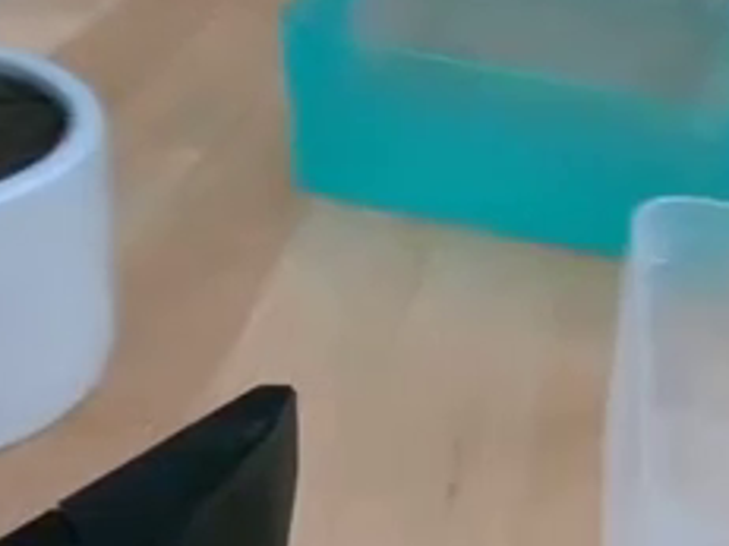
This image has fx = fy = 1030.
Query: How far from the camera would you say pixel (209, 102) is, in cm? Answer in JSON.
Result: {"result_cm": 45.8}
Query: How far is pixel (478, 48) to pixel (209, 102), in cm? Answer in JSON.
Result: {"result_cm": 12.1}
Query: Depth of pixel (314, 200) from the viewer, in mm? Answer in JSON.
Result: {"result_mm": 400}
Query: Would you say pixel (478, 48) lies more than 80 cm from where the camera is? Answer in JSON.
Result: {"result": false}
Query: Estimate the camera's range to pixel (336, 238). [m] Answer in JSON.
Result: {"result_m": 0.381}
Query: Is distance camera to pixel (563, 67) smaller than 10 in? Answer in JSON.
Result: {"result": false}
